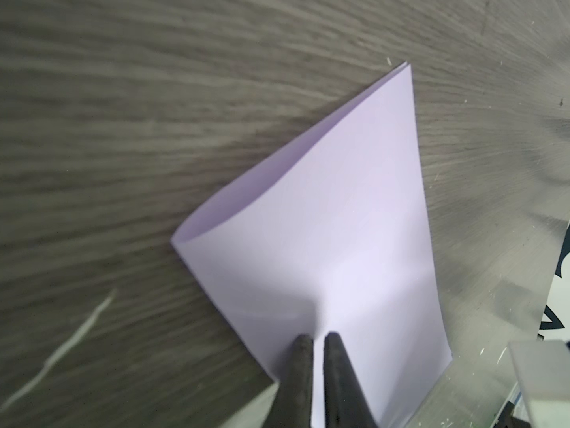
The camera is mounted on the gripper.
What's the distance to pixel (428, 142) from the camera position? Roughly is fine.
11 centimetres
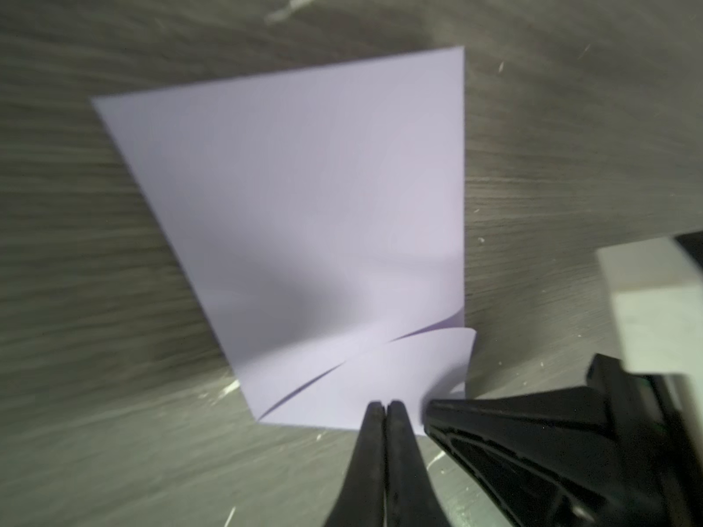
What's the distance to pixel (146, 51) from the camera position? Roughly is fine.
7 centimetres
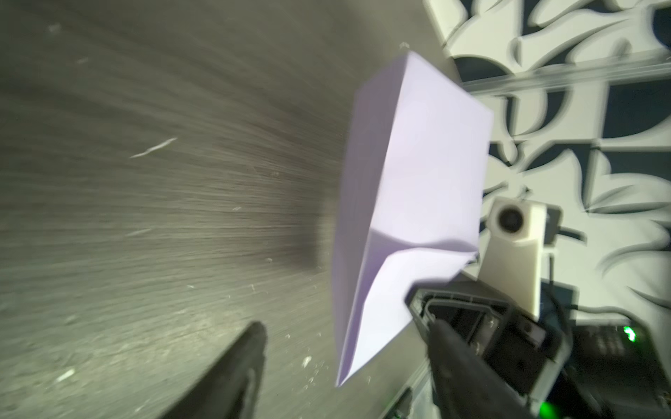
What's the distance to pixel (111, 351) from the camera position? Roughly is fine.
14 centimetres
